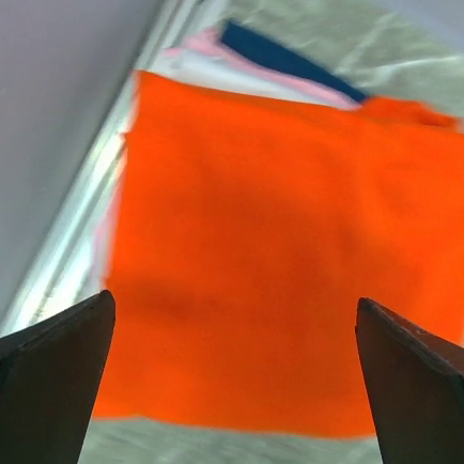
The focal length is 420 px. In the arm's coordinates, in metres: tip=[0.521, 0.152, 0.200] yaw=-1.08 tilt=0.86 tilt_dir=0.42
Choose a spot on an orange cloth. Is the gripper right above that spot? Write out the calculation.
Orange cloth: at (269, 213)
Going straight down, the gripper lands at: (228, 283)
Offset right in the picture: about 0.023 m
Offset up in the picture: about 0.040 m
Picture right, in the arm's axes = (cos(yaw), sin(yaw)) = (cos(-1.08), sin(-1.08)) = (0.471, -0.882)
Picture up, in the arm's axes = (-sin(yaw), cos(yaw)) = (0.882, 0.471)
Move = offset right * picture right + offset up * picture up = 0.023 * (0.471, -0.882) + 0.040 * (0.882, 0.471) = (0.046, -0.001) m
Goal = tip + move = (0.521, 0.152) + (0.046, -0.001) = (0.567, 0.151) m
Distance to move = sqrt(0.046^2 + (-0.001)^2) = 0.046 m
Lined up (within 0.02 m)? 0.046 >= 0.02, so no
